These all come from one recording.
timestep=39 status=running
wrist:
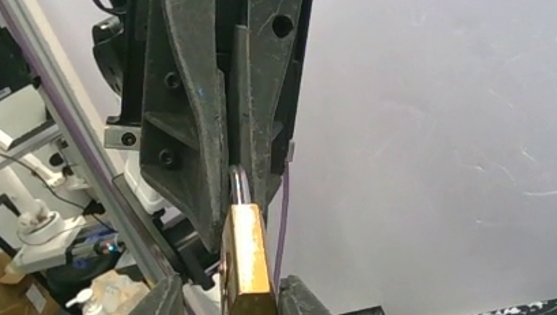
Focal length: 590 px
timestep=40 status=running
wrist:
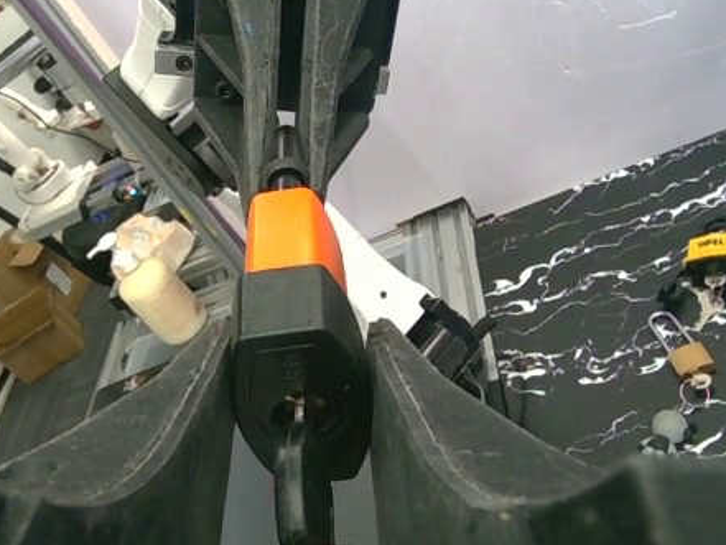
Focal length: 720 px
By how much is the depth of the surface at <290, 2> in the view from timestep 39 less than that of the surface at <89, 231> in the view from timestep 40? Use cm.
126.7 centimeters

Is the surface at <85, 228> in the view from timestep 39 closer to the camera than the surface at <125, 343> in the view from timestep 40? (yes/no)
no

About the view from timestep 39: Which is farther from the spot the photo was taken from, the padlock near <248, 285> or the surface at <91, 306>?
the surface at <91, 306>

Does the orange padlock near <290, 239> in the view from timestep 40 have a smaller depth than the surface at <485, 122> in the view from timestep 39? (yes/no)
yes

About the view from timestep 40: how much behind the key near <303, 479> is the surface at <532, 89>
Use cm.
72.1 centimeters

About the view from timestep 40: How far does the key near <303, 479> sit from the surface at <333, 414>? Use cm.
1.5 centimeters

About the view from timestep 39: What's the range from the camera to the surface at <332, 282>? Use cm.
91.3 centimeters

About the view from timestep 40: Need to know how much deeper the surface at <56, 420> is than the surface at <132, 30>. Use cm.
161.5 centimeters

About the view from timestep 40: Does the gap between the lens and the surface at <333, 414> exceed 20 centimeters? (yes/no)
no

